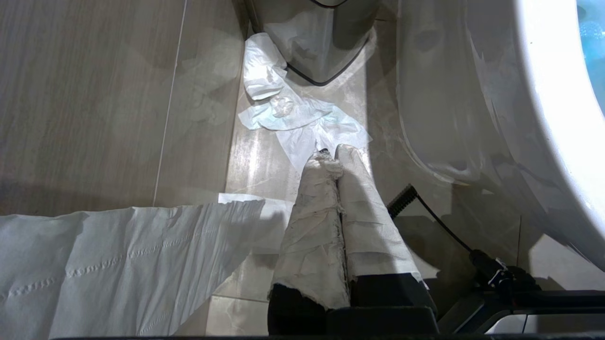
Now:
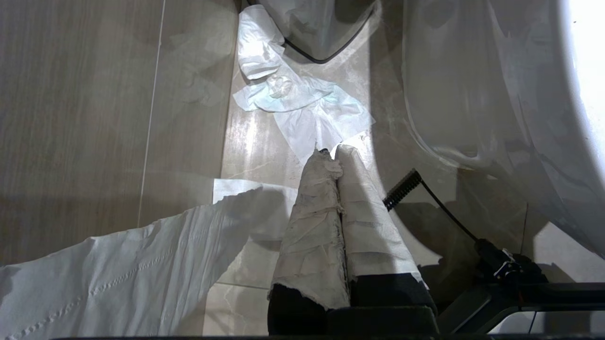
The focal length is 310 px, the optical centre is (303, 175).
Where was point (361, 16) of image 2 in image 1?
[358, 43]
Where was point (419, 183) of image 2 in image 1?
[416, 198]
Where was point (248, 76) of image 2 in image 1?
[253, 97]
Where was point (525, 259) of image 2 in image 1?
[520, 270]
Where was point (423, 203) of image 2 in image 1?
[420, 216]
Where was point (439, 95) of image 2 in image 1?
[431, 113]
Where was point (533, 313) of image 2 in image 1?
[525, 316]
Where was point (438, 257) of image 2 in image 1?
[436, 270]
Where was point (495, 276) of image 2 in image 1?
[489, 284]
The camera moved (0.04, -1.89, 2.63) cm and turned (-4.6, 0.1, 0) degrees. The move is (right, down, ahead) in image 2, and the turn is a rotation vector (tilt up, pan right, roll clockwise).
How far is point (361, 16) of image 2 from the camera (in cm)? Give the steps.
In image 1: (358, 43)
Lens distortion: small
With the camera's turn undone = (358, 43) rotated by (4.6, -0.1, 0) degrees = (360, 13)
Disparity in y = 13 − 16 = -3 px, too small to triangulate
Depth ≈ 51.0 cm
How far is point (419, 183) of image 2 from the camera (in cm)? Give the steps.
In image 1: (416, 198)
Lens distortion: small
With the camera's turn undone = (416, 198) rotated by (4.6, -0.1, 0) degrees = (415, 173)
Disparity in y = 173 − 183 = -10 px
Pixels from centre = 173 − 175 = -2 px
Depth = (focal length × move down − pixels from centre × move ahead) / disparity = (310 × (-1.89) − (-2) × 2.63) / (-10) = (-585.9 − (-5.26)) / (-10) = -580.64 / (-10) = 58.1 cm
